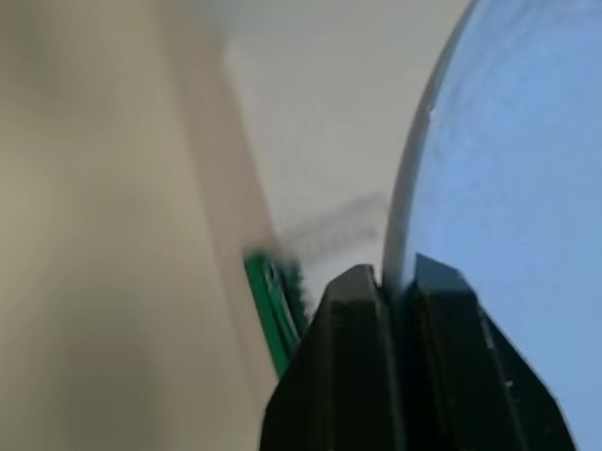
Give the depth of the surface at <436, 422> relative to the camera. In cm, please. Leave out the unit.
6.3

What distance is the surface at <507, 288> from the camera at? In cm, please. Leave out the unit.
12.0

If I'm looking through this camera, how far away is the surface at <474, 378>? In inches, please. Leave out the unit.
2.6

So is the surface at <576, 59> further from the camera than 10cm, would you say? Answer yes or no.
Yes.

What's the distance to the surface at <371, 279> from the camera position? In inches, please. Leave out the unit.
3.3

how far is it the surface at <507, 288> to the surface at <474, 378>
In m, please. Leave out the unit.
0.060

